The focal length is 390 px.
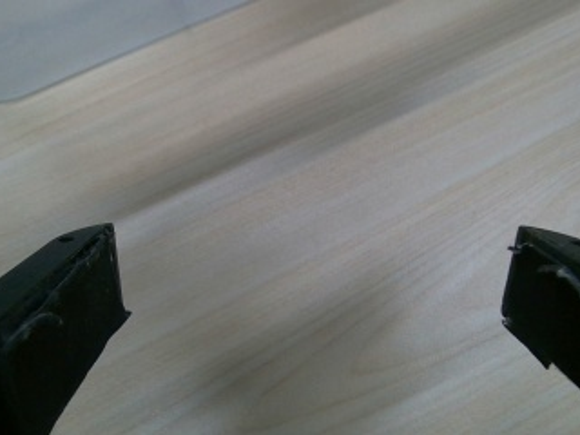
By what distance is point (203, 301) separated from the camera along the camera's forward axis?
133mm

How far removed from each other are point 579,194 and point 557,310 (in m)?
0.098

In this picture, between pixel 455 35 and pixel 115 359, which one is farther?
pixel 455 35

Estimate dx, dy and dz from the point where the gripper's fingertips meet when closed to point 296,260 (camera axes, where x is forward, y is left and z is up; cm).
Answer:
(2.5, 0.4, -0.8)

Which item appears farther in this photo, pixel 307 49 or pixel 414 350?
pixel 307 49

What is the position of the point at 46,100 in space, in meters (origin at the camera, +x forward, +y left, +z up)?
(0.144, 0.093, 0.044)

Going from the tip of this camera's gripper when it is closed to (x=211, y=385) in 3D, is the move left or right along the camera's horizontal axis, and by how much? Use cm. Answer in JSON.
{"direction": "left", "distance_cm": 3.2}

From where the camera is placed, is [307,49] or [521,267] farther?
[307,49]

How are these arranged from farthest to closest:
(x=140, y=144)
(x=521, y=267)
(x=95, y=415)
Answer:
(x=140, y=144), (x=95, y=415), (x=521, y=267)

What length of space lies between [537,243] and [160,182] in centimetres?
11.6

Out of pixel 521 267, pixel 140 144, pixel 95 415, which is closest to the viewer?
pixel 521 267

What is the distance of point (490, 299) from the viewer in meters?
0.140

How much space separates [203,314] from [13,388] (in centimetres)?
7.6

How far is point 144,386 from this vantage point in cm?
12.6

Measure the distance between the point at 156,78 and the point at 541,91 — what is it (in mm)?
150

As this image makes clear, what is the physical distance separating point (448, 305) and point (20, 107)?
0.173 meters

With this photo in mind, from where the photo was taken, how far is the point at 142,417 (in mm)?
124

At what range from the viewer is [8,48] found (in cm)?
14.6

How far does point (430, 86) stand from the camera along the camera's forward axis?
155mm

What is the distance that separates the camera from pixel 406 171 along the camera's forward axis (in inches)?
5.83

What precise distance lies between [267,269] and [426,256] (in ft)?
0.187

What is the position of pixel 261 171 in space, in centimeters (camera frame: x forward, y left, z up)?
(14.4, 1.0, 1.7)

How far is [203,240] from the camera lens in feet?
0.451

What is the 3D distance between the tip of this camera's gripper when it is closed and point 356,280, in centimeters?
3.4

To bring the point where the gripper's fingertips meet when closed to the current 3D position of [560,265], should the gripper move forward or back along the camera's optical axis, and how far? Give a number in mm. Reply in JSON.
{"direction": "back", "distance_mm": 38}

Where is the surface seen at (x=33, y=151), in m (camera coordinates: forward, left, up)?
(0.140, 0.095, 0.024)

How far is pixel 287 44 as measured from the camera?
155mm
